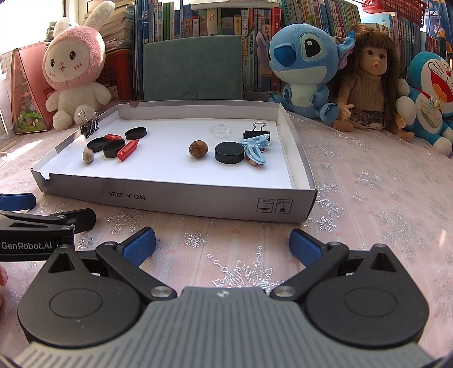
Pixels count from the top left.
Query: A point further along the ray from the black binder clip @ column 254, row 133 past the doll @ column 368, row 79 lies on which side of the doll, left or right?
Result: Right
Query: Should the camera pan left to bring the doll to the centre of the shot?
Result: No
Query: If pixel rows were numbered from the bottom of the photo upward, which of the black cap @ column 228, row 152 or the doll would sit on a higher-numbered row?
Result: The doll
